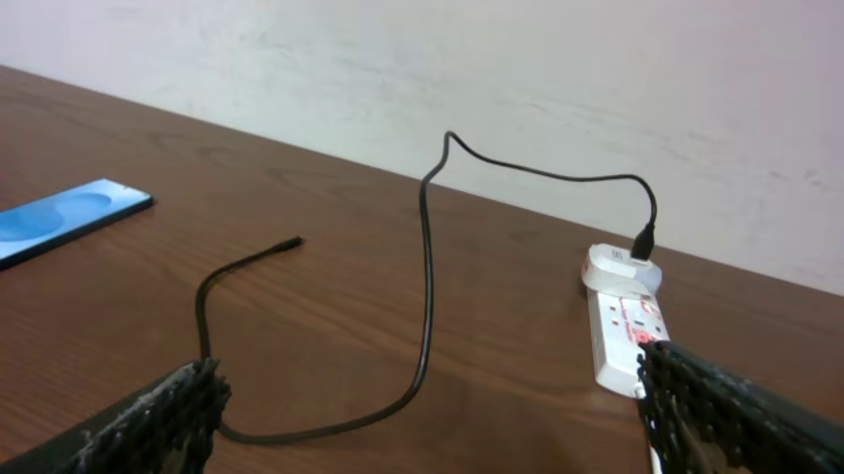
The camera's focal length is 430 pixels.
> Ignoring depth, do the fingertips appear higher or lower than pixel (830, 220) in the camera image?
Lower.
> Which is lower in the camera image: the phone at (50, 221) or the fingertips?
The fingertips.
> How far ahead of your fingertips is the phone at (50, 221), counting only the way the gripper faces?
Around 28.0 centimetres.
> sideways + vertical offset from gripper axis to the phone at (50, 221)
33.5 centimetres to the left, 7.7 centimetres down.
